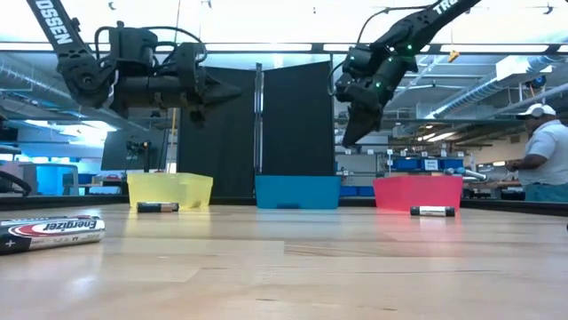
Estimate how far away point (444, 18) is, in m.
0.54
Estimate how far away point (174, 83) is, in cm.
49.0
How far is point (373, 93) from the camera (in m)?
0.51
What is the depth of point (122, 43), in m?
0.48
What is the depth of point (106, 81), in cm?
45.6
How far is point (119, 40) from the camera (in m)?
0.48
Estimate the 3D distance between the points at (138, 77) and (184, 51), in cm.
10.7
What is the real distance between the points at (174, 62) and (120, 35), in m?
0.09
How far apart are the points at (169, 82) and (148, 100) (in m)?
0.05
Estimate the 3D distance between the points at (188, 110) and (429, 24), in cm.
47.6
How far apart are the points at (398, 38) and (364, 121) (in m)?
0.17
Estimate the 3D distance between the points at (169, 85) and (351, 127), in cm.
35.0
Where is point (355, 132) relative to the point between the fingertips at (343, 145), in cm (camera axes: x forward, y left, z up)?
-2.2, -1.9, 2.6
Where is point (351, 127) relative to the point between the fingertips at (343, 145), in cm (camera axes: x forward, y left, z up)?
-1.7, -1.1, 3.5
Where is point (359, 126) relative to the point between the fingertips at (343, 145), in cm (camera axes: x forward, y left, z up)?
-2.7, -2.7, 3.6
